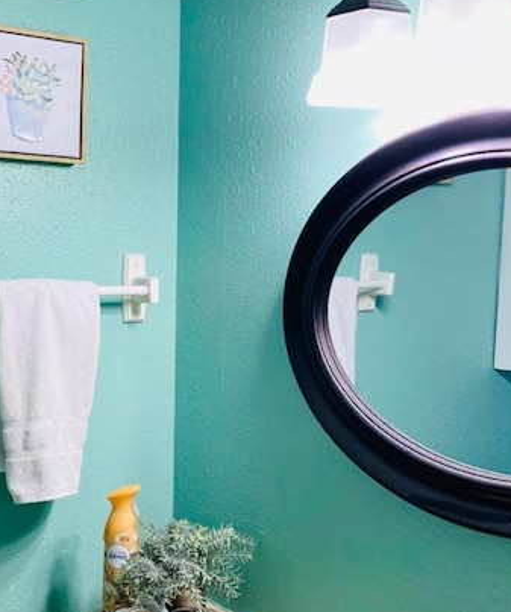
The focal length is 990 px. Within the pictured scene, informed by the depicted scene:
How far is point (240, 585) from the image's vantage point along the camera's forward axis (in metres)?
1.70

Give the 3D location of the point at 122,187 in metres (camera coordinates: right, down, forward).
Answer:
(-0.24, -0.21, 1.78)

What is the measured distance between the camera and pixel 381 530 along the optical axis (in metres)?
1.44

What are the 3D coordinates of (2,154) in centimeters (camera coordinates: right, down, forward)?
(-41, -24, 161)

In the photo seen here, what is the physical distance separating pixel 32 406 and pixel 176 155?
22.3 inches

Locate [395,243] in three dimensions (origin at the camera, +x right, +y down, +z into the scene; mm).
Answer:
(193, -84, 1406)

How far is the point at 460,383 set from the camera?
131 centimetres

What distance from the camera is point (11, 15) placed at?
1.63m

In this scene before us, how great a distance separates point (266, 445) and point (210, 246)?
37 centimetres

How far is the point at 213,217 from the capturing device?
1.77m

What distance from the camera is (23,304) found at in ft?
5.14

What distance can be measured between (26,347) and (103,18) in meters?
0.59

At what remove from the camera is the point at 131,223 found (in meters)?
1.80

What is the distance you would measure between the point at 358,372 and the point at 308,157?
356 mm

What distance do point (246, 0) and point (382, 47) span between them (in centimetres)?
45

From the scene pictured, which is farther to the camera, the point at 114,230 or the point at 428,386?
the point at 114,230

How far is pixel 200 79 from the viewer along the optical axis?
5.93 feet

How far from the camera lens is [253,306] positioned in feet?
5.55

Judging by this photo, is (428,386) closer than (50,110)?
Yes

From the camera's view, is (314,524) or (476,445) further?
(314,524)

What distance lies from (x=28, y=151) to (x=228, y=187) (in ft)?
1.13
